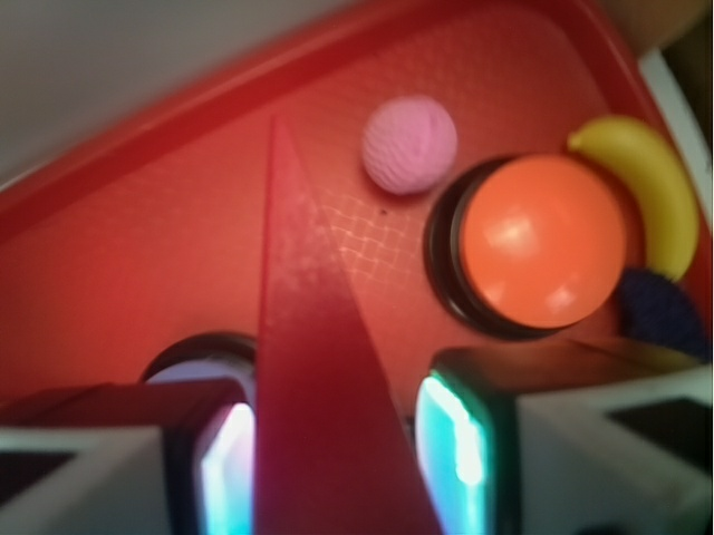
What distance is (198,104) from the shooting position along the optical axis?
182 millimetres

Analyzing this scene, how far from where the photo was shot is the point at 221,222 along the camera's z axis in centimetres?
18.9

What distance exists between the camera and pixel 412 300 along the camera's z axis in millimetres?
185

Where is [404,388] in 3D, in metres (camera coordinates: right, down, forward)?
(0.033, 0.058, 0.183)

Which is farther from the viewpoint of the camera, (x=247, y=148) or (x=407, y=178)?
(x=247, y=148)

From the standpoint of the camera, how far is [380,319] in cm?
18.4

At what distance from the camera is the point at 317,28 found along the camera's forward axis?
18.3 cm

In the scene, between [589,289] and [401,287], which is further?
[401,287]

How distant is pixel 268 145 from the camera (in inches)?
7.54

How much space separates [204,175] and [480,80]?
0.508ft

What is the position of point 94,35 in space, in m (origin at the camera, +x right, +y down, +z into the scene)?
(-0.139, -0.135, 0.192)

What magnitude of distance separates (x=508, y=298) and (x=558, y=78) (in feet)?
0.44

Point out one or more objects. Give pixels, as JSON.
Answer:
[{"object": "red wedge block", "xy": [318, 368]}]

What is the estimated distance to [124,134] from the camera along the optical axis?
182 millimetres

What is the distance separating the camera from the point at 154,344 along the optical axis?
0.613 feet

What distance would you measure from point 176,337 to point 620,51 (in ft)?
0.91

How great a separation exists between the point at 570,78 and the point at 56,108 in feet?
0.93
